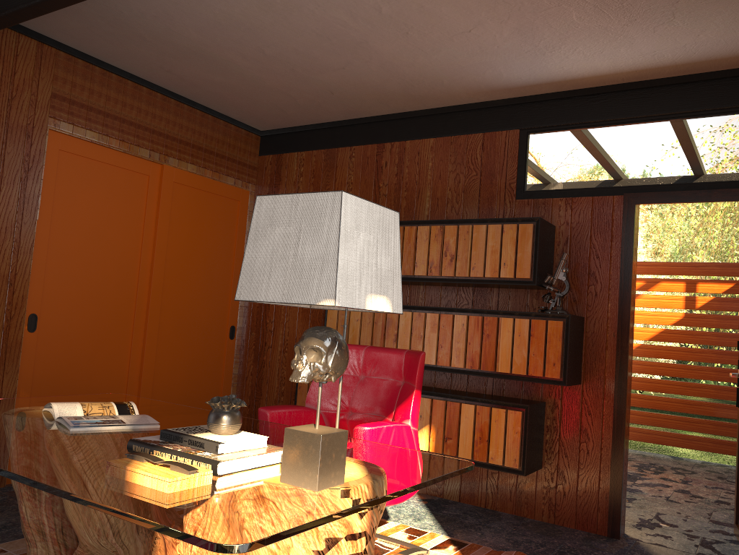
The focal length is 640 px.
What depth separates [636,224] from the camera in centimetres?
371

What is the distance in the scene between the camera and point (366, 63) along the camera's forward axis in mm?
3746

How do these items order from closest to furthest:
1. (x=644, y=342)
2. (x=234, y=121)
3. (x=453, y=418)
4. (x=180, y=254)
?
(x=453, y=418)
(x=180, y=254)
(x=234, y=121)
(x=644, y=342)

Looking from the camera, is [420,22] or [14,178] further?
[14,178]

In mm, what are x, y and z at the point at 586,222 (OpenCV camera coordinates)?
(1283, -327, 3787)

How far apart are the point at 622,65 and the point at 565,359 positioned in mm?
1634

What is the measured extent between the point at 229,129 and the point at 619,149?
2863mm

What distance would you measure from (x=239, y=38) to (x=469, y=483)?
2970 mm

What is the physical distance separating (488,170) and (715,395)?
12.3ft

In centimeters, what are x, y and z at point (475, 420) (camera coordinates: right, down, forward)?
(61, 83, 369)

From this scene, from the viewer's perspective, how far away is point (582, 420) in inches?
145

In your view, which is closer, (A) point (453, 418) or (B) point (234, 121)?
(A) point (453, 418)

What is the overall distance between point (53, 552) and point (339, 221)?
5.20 ft

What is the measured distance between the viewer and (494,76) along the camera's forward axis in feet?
12.4

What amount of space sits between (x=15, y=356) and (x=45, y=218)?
818 millimetres

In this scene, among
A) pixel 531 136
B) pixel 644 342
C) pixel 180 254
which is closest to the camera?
pixel 531 136

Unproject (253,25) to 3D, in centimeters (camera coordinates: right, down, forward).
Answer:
(-61, -132, 337)

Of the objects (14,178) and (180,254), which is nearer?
(14,178)

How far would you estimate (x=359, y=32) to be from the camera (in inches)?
132

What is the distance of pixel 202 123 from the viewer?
15.6 ft

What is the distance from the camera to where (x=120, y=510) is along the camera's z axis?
1325 mm

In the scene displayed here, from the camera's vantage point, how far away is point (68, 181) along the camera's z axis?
155 inches

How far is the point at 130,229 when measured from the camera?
4.30 metres
